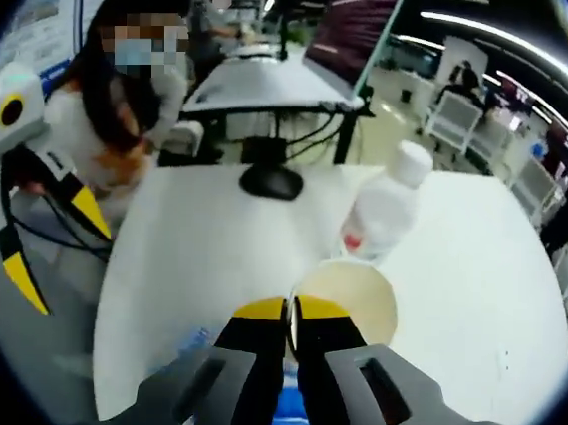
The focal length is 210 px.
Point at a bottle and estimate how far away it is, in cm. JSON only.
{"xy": [387, 207], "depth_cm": 15.1}
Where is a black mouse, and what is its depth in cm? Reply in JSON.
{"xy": [271, 183], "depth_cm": 31.9}
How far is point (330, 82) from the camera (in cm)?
31.6
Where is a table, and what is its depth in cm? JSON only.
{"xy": [179, 227], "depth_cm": 27.0}
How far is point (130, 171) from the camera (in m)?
0.47
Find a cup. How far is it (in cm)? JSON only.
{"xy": [365, 301], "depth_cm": 11.3}
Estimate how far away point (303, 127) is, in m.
1.95
